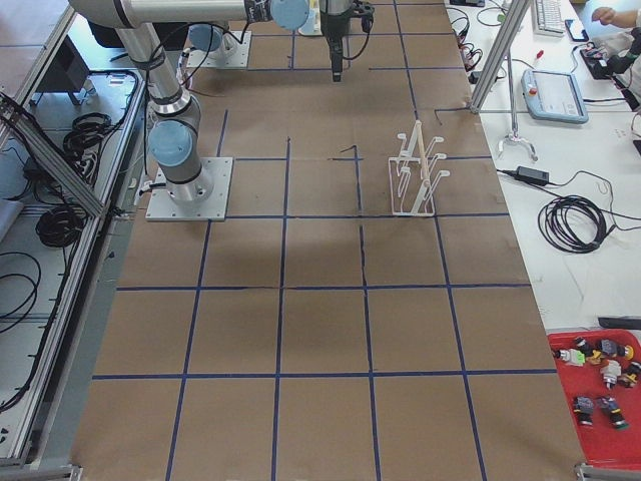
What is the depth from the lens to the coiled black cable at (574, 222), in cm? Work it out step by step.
Opposite edges: (551, 200), (596, 245)
True size: about 20.3 cm
Size in pixels = sqrt((596 - 551)^2 + (245 - 200)^2) = 64 px
Focal length: about 370 px
Distance from the camera = focal length * true size / size in pixels = 370 * 20.3 / 64 = 117.4 cm
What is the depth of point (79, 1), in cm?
69.5
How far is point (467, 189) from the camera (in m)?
1.226
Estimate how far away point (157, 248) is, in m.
1.126
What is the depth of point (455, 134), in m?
1.349
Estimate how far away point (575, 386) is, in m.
0.987
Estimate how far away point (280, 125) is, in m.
1.387
